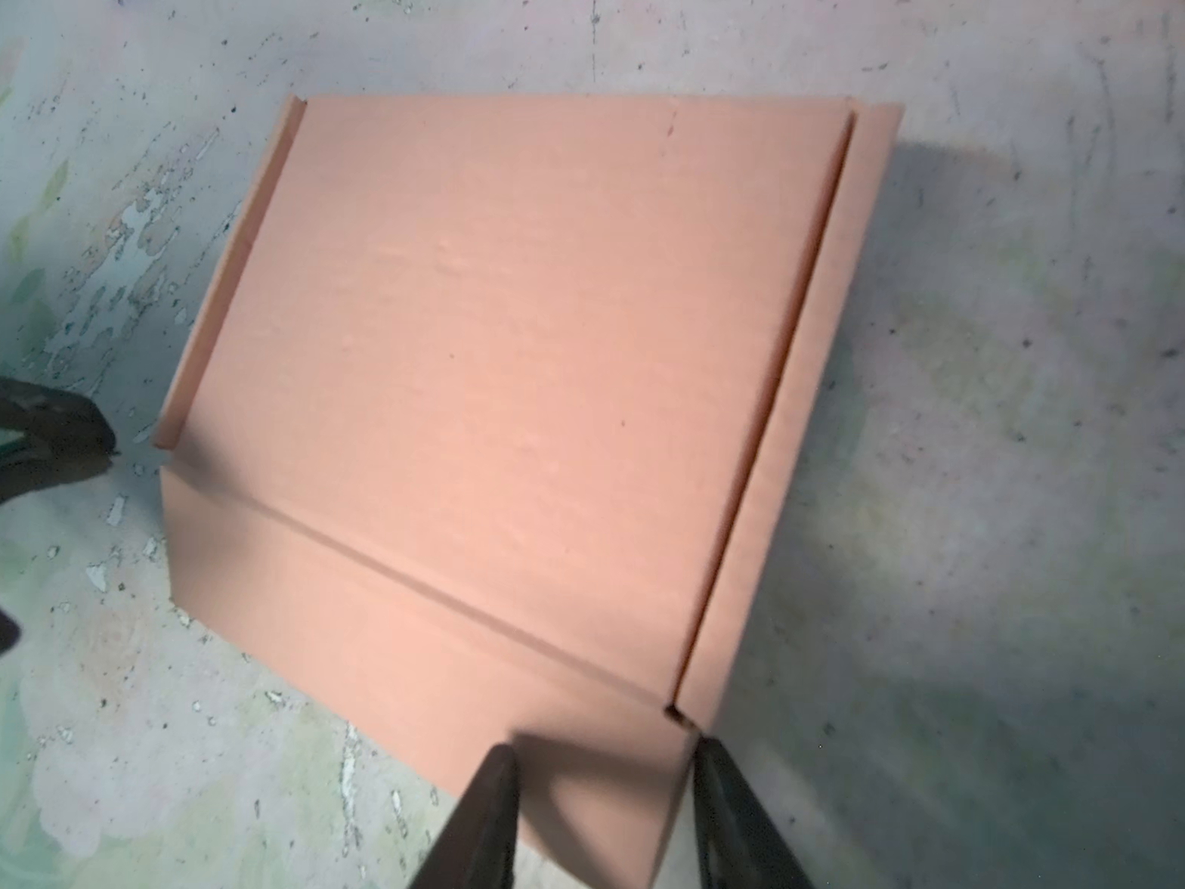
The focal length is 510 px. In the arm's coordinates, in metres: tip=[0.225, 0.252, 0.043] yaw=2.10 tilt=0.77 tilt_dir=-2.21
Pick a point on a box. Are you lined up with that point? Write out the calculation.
Box: at (482, 423)
Going straight down, the gripper lands at: (592, 768)
Gap right in the picture ≈ -0.019 m
Gap up in the picture ≈ 0.061 m
Picture right, in the arm's axes = (cos(yaw), sin(yaw)) = (cos(2.10), sin(2.10)) = (-0.505, 0.863)
Picture up, in the arm's axes = (-sin(yaw), cos(yaw)) = (-0.863, -0.505)
Move = gap right * picture right + gap up * picture up = -0.019 * (-0.505, 0.863) + 0.061 * (-0.863, -0.505) = (-0.043, -0.047) m
Target = tip + move = (0.225, 0.252) + (-0.043, -0.047) = (0.182, 0.205) m
Distance to move = sqrt((-0.043)^2 + (-0.047)^2) = 0.064 m
Lined up (within 0.02 m)? 0.064 >= 0.02, so no
